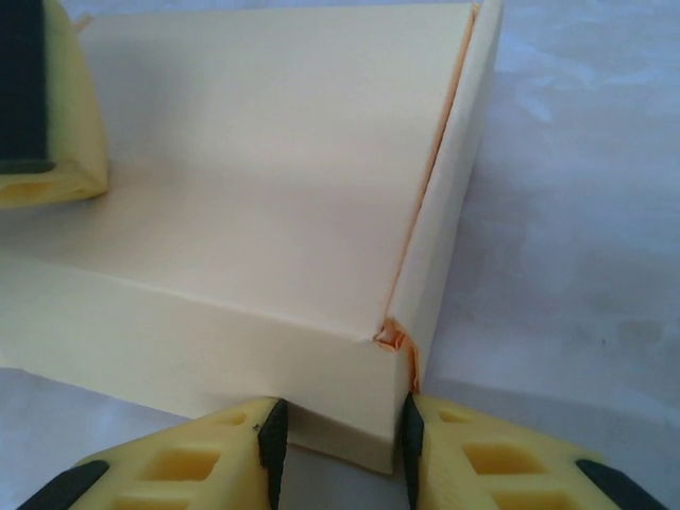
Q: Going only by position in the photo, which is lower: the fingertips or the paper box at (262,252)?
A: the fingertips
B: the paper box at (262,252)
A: A: the fingertips
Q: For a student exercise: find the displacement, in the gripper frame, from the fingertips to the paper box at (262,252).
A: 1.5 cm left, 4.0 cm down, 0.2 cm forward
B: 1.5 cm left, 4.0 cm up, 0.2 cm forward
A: B: 1.5 cm left, 4.0 cm up, 0.2 cm forward
